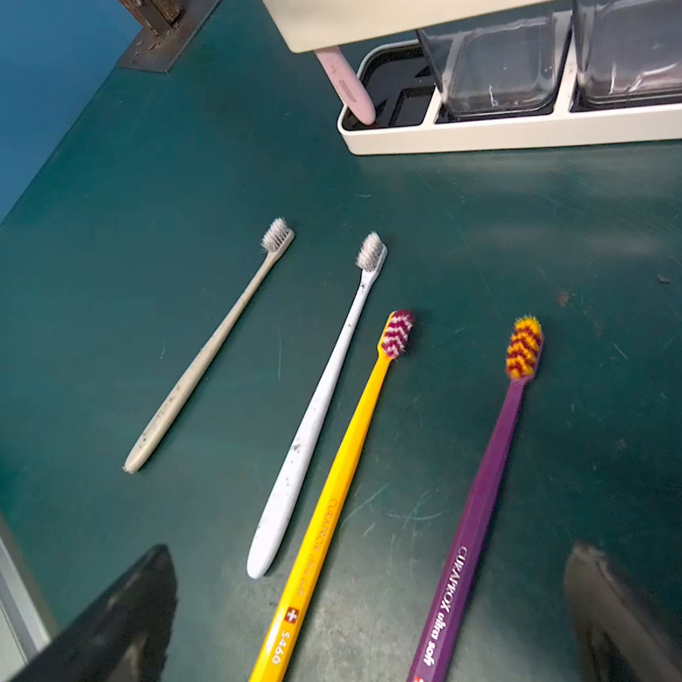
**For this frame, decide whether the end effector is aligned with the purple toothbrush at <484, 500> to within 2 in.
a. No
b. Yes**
a

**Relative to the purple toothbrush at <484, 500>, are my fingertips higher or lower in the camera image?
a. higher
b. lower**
b

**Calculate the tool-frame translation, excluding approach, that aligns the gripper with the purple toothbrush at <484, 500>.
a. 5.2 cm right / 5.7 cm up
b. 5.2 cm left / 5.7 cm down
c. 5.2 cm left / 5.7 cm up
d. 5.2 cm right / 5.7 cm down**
d

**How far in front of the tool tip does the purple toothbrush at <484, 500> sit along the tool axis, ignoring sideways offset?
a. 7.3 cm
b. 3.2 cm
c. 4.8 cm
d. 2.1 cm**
a

